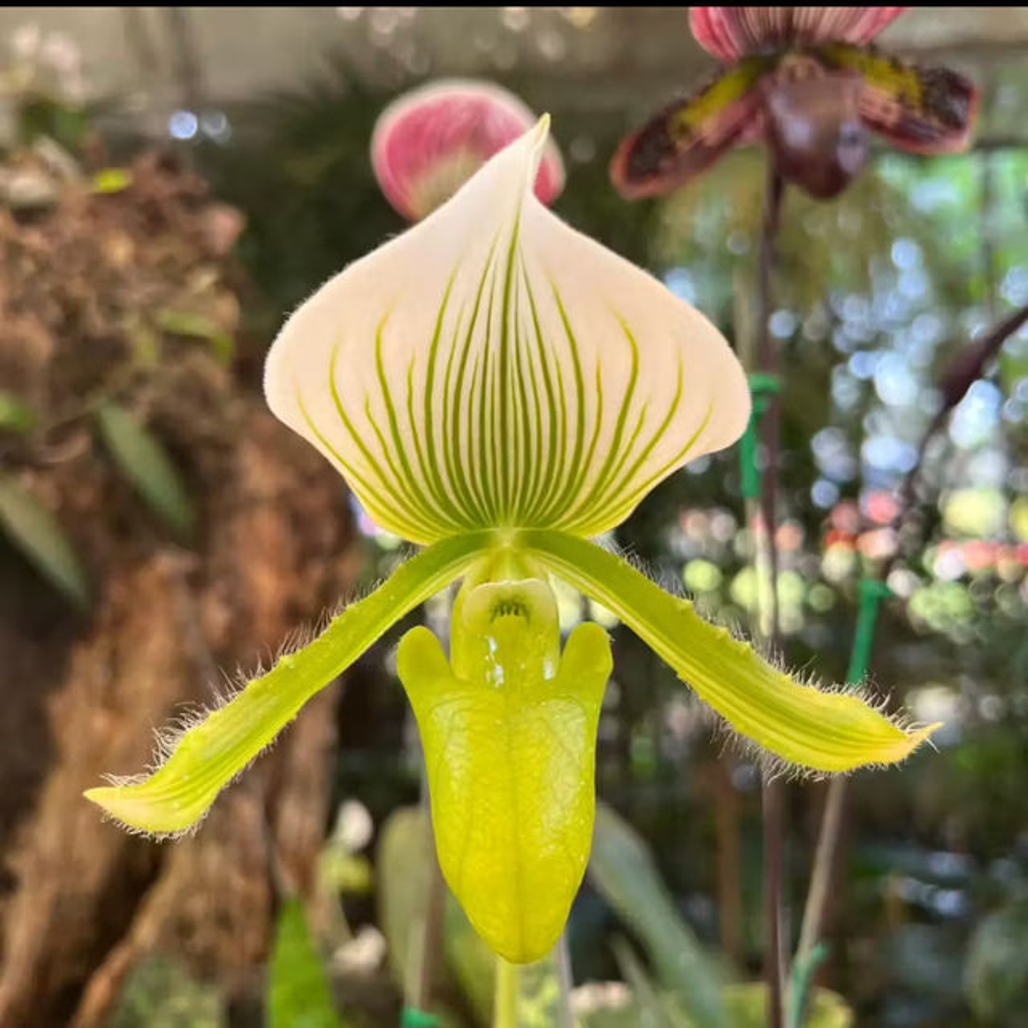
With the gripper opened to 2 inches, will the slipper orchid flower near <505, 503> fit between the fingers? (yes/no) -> no
